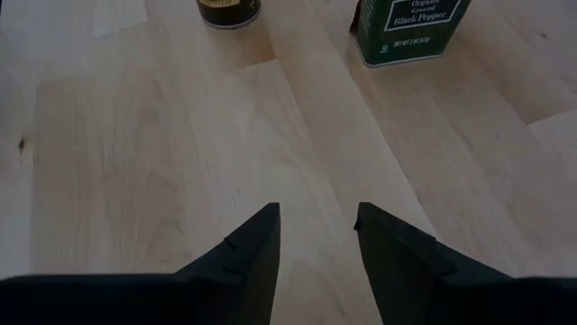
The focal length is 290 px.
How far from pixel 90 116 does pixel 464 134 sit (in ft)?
0.807

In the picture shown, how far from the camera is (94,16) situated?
239mm

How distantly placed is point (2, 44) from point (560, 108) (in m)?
0.408

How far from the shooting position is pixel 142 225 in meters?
0.165

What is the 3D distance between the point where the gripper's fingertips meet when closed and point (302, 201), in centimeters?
5.8

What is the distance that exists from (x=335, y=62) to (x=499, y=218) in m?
0.140

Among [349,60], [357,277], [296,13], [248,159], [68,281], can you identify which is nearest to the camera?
[68,281]

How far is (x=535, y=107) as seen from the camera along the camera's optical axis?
0.614 feet

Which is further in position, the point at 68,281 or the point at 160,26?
the point at 160,26

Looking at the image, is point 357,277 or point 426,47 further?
point 426,47

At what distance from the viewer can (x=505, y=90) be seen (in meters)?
0.194

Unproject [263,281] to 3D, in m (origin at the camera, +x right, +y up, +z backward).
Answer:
(-0.007, -0.029, -0.073)

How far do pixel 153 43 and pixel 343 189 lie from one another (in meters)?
0.182

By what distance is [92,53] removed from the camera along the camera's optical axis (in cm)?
22.2

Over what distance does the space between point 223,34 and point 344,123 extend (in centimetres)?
11.9

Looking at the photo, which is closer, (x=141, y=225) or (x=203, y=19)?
(x=141, y=225)

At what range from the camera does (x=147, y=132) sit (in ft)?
0.625

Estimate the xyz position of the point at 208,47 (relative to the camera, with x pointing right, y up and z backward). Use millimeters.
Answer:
(-62, 88, -219)

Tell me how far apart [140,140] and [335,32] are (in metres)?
0.160

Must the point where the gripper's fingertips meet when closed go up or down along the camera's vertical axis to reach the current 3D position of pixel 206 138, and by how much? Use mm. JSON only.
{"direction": "up", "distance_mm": 35}

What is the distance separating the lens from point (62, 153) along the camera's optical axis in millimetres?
186

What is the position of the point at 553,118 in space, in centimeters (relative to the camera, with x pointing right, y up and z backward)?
(16.6, 2.9, -18.4)

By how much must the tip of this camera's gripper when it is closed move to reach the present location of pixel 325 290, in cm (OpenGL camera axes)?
(0.6, -4.5, -3.9)

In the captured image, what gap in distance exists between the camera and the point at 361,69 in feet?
0.673

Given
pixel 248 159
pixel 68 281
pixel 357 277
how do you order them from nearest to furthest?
pixel 68 281 → pixel 357 277 → pixel 248 159

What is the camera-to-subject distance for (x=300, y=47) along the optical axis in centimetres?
21.6

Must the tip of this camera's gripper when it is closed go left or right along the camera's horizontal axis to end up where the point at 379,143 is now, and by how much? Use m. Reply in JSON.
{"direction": "right", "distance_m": 0.044}
